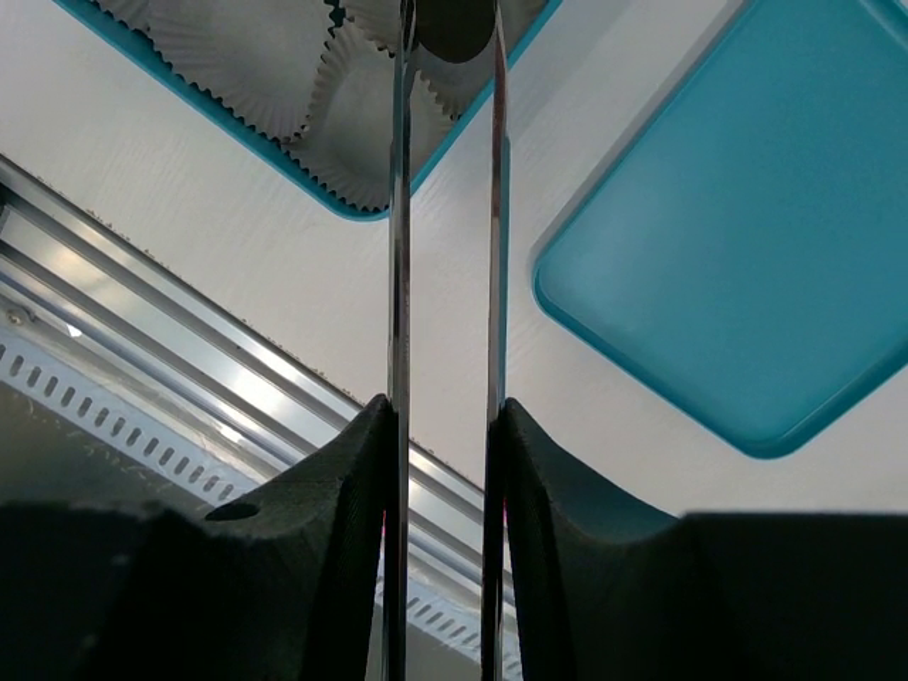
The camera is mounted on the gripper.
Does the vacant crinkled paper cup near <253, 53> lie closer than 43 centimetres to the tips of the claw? yes
